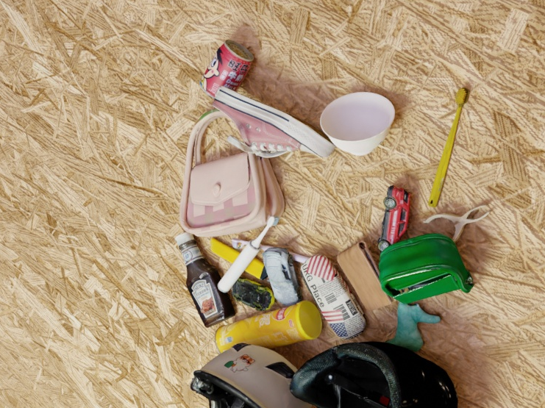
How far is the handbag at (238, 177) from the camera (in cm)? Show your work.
Edge pixels: (215, 110), (215, 236)
True size across the view ≈ 23.7 cm
Size in pixels = 236 - 110 = 126 px
Focal length ≈ 670 px
Distance = focal length × true size / size in pixels = 670 × 23.7 / 126 = 126.0 cm
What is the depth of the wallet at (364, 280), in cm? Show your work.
Edge pixels: (348, 247), (379, 308)
True size across the view ≈ 11.5 cm
Size in pixels = √((379 - 348)² + (308 - 247)²) = 68 px
Distance = focal length × true size / size in pixels = 670 × 11.5 / 68 = 113.3 cm
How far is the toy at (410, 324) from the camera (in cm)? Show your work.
Edge pixels: (417, 304), (402, 347)
True size across the view ≈ 7.7 cm
Size in pixels = √((417 - 402)² + (347 - 304)²) = 46 px
Distance = focal length × true size / size in pixels = 670 × 7.7 / 46 = 112.2 cm
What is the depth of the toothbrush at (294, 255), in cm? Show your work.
Edge pixels: (231, 242), (308, 260)
True size across the view ≈ 14.8 cm
Size in pixels = √((308 - 231)² + (260 - 242)²) = 79 px
Distance = focal length × true size / size in pixels = 670 × 14.8 / 79 = 125.5 cm
